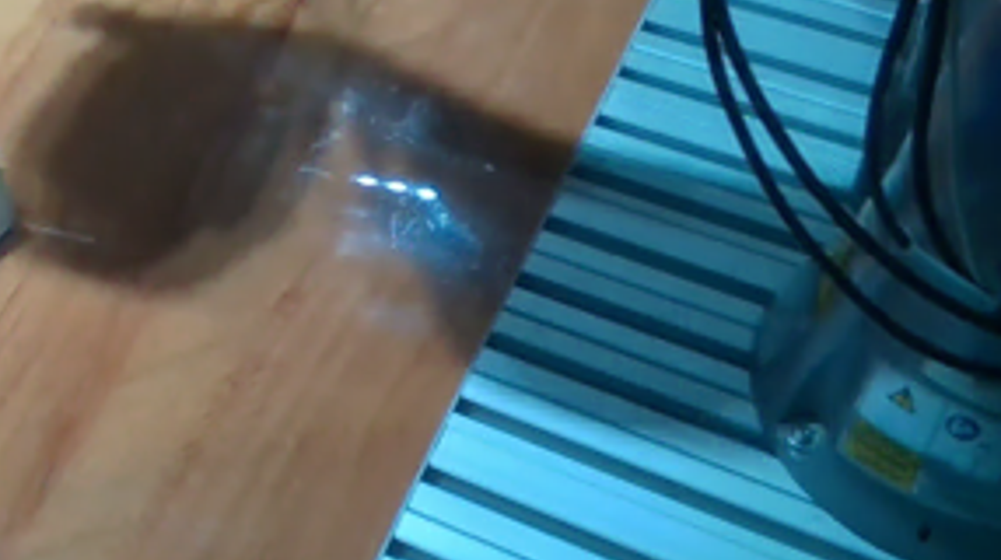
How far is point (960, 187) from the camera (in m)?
0.676
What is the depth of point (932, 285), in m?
0.683
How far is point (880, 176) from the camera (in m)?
0.711
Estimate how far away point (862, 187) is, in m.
0.723
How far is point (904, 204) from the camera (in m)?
0.694
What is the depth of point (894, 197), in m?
0.699
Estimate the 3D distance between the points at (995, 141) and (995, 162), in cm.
0.9
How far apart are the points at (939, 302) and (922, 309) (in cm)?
1.1
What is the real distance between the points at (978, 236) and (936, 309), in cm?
3.8
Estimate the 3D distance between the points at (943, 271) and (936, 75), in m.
0.086
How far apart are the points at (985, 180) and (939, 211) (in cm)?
2.2
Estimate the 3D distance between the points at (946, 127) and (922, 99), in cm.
1.9
